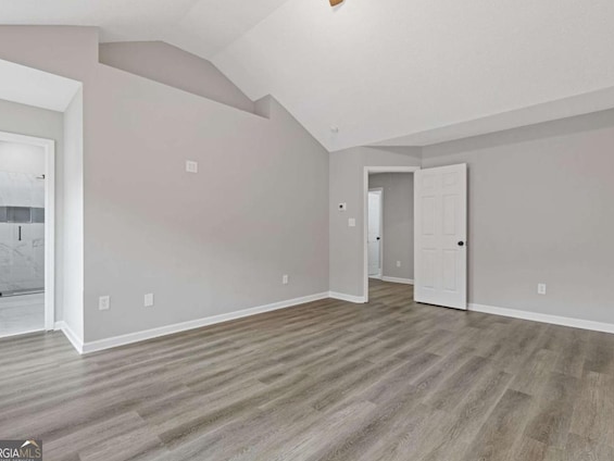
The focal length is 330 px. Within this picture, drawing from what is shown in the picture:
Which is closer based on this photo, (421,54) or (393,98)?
(421,54)

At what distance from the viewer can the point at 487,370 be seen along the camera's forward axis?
8.34 feet

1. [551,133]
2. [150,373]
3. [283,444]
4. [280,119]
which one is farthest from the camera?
[280,119]

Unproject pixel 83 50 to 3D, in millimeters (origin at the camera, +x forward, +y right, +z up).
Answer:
(3054, -2020, 1629)

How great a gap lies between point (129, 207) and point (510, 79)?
3.89 m

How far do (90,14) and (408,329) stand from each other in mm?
4231

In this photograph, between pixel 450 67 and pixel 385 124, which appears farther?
pixel 385 124

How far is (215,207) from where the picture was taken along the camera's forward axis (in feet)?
13.0

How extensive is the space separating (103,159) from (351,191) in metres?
3.23

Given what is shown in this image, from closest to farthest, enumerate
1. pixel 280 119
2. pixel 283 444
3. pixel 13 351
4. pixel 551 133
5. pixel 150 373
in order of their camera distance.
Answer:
pixel 283 444
pixel 150 373
pixel 13 351
pixel 551 133
pixel 280 119

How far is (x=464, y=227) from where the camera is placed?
441 cm

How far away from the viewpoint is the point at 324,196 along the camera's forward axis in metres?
5.32

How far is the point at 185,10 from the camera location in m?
3.25

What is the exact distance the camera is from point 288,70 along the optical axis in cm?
411

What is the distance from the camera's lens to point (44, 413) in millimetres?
2067

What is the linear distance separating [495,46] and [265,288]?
369cm

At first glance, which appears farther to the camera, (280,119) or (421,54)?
(280,119)

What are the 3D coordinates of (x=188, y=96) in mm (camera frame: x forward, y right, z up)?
(3741, -1324, 1510)

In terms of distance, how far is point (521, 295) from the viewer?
4010 mm

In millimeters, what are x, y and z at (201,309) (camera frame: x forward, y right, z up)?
(3838, -1212, -911)

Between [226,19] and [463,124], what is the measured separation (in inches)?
114

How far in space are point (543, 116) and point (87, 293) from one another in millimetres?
5021

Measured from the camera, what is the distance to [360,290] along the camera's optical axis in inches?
195
